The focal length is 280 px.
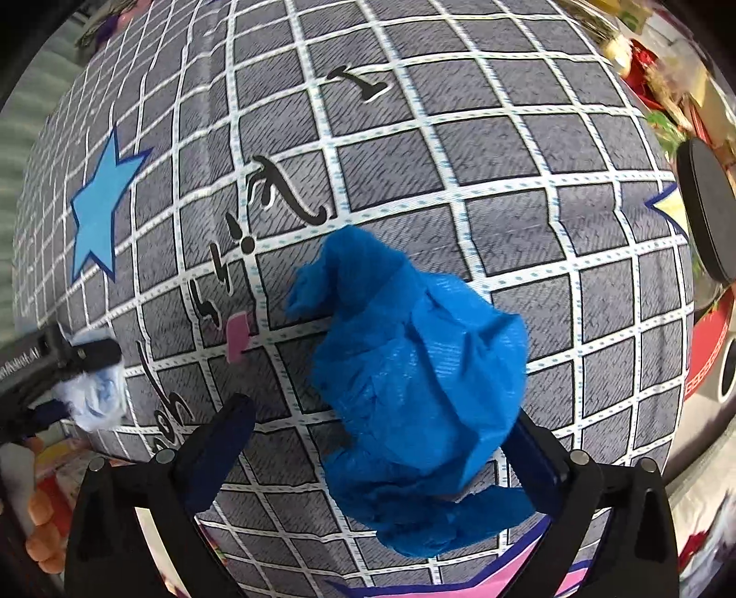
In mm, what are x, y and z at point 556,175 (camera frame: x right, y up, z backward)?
(65, 48, -75)

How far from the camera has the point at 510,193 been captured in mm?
78

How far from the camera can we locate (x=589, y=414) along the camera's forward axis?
8.3 cm

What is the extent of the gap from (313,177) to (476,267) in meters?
0.06

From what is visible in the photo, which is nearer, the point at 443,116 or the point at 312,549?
the point at 443,116

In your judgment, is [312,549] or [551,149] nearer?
[551,149]

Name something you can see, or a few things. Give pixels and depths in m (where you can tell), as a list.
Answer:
- small pink block (238,338): 0.094 m
- grid cloth (506,184): 0.078 m
- black disc (704,212)
- plush (99,396)

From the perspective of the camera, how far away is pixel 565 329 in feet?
0.27

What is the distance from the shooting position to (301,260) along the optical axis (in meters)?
0.09

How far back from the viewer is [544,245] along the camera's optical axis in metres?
0.08

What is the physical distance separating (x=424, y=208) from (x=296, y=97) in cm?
6.6

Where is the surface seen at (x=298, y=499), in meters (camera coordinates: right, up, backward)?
(-0.031, -0.080, -0.100)

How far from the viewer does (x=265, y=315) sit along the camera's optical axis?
0.09m

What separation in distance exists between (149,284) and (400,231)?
4.14 inches

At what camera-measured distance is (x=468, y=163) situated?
0.08 m

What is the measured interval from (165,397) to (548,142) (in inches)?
7.39

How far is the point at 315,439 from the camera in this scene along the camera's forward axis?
0.10 m

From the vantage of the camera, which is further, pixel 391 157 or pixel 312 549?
pixel 312 549
